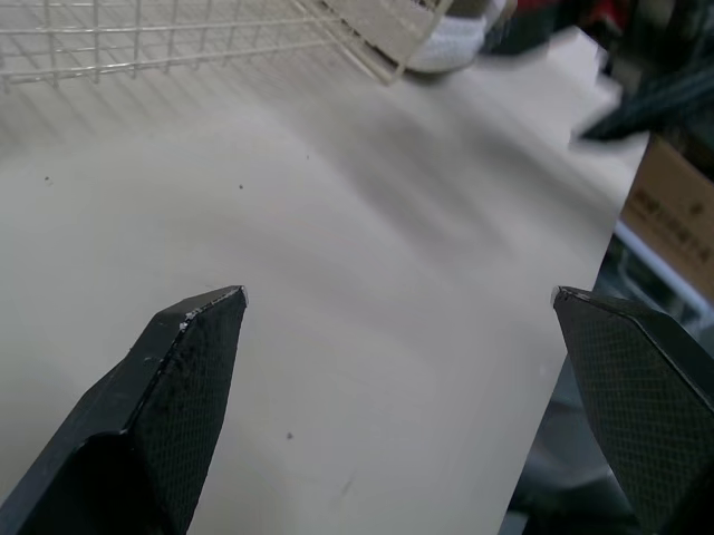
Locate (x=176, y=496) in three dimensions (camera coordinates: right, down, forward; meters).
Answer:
(-0.027, 0.034, 0.065)

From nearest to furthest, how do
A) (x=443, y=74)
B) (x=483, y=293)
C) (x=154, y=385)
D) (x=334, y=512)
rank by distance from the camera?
(x=154, y=385), (x=334, y=512), (x=483, y=293), (x=443, y=74)

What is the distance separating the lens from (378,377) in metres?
0.15

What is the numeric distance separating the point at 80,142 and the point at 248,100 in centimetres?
7.7

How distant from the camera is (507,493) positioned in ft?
0.50

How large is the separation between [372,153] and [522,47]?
0.278 feet

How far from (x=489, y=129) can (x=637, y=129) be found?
0.13m

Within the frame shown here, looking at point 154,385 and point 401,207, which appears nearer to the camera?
point 154,385

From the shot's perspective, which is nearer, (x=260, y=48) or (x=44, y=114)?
(x=44, y=114)

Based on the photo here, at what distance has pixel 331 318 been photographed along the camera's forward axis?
155 mm

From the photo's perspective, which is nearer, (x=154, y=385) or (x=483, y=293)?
(x=154, y=385)

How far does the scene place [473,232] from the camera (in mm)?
223

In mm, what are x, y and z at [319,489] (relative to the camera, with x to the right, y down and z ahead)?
(-11, 61, 120)

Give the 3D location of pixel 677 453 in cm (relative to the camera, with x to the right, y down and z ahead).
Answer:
(4.6, 2.7, 6.3)

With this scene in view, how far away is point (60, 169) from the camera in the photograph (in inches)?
5.62

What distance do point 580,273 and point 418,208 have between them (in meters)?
0.10

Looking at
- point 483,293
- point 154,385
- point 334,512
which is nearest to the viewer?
point 154,385

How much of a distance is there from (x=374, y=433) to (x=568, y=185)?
0.24m

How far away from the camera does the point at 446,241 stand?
0.690 ft

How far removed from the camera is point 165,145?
6.62 inches

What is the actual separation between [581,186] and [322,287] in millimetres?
230

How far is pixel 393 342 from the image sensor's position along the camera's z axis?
163 millimetres

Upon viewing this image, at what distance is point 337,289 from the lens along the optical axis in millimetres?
165
